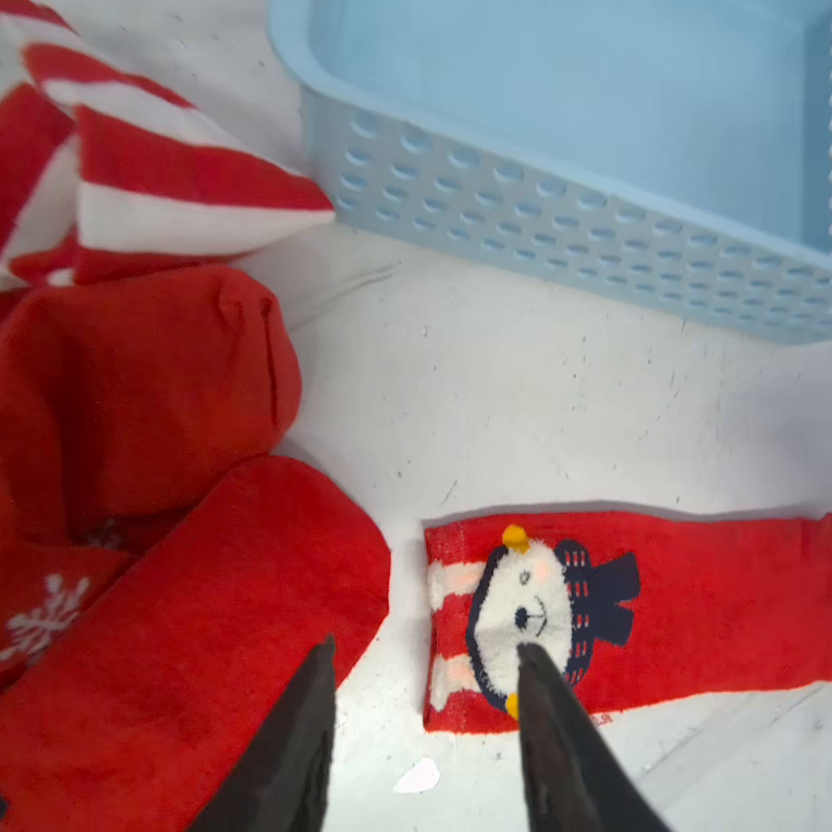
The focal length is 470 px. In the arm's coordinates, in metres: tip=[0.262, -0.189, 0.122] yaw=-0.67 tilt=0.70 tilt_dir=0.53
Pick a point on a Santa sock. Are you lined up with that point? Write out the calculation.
Santa sock: pixel (666, 610)
Going straight down, the gripper lands at: (365, 588)
Offset right in the picture ≈ 0.138 m
Offset up in the picture ≈ -0.017 m
Picture right, in the arm's axes = (cos(yaw), sin(yaw)) = (cos(-0.67), sin(-0.67)) = (0.784, -0.621)
Picture up, in the arm's axes = (-sin(yaw), cos(yaw)) = (0.621, 0.784)
Move = offset right × picture right + offset up × picture up = 0.138 × (0.784, -0.621) + (-0.017) × (0.621, 0.784) = (0.098, -0.099) m
New position = tip + move = (0.262, -0.189) + (0.098, -0.099) = (0.360, -0.288) m
Distance to move = √(0.098² + (-0.099)²) = 0.139 m
Lined up (within 0.02 m)? 0.139 ≥ 0.02, so no
